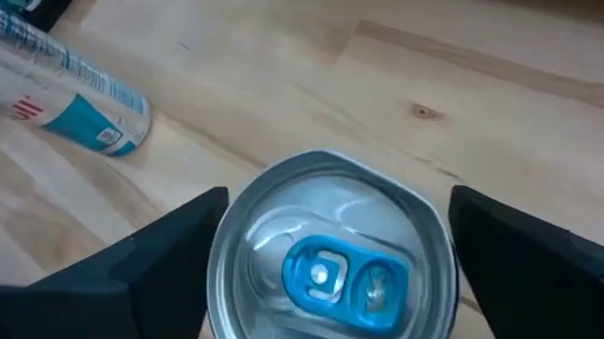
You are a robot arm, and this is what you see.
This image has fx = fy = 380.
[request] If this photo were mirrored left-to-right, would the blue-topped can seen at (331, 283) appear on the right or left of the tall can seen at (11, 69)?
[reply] left
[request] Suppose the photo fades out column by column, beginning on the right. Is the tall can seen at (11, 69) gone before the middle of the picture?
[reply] no
